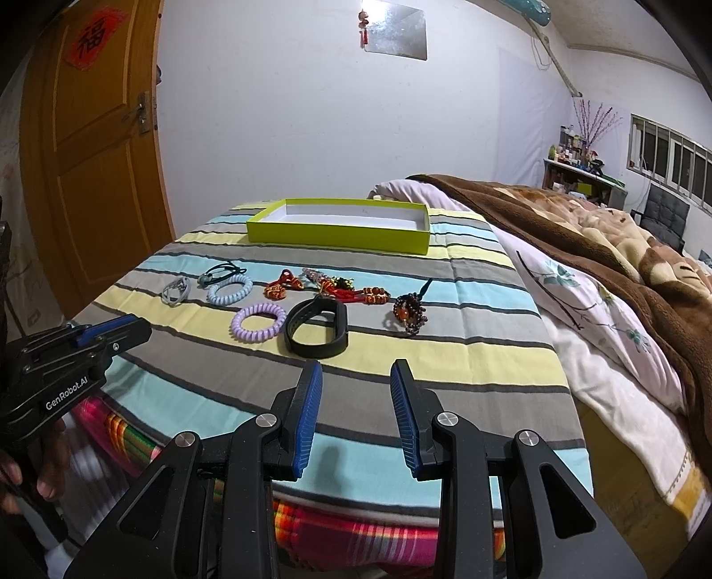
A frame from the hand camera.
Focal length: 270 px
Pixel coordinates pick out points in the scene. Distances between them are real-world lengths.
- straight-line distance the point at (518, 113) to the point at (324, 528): 2.41 m
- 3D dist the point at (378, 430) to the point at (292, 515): 0.08 m
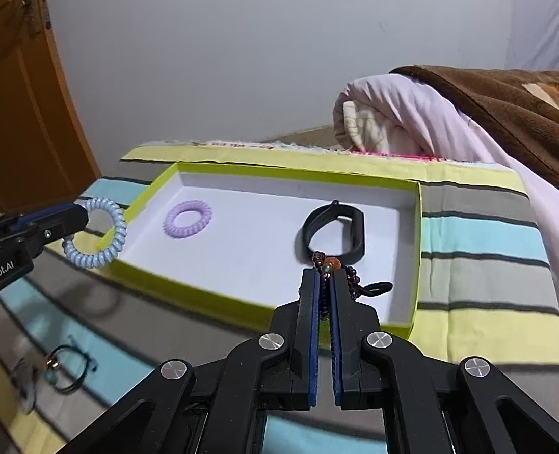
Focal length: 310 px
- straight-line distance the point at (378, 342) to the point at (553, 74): 1.03 m
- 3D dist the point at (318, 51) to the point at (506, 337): 1.25 m
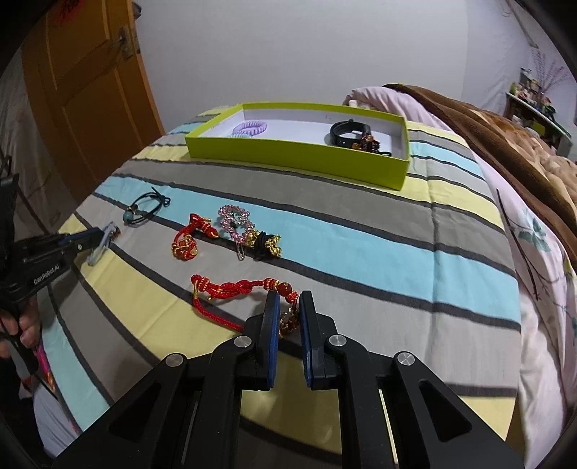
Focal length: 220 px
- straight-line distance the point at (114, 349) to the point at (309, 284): 0.16 m
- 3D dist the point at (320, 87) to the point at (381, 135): 1.09 m
